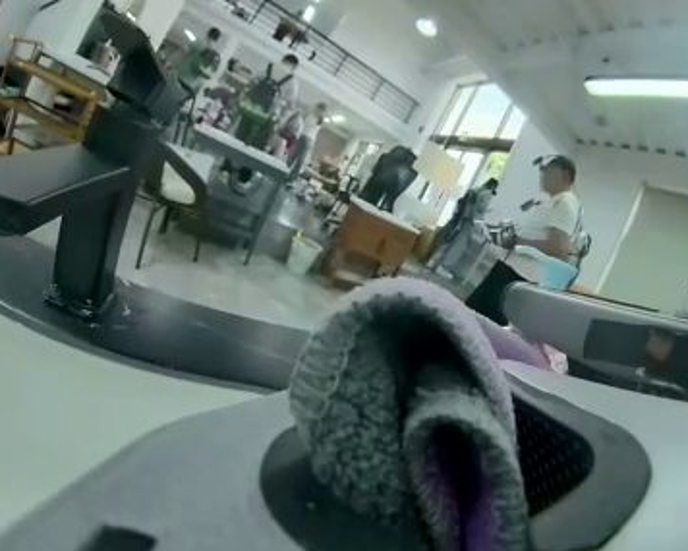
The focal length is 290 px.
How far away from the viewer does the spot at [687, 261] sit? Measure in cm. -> 179.5 cm
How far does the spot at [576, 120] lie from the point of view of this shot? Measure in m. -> 2.560 m
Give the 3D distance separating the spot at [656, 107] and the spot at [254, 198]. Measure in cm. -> 386.4 cm
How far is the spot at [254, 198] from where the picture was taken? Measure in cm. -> 244.6 cm
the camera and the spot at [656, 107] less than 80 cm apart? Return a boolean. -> False
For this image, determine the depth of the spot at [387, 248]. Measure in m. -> 2.540 m
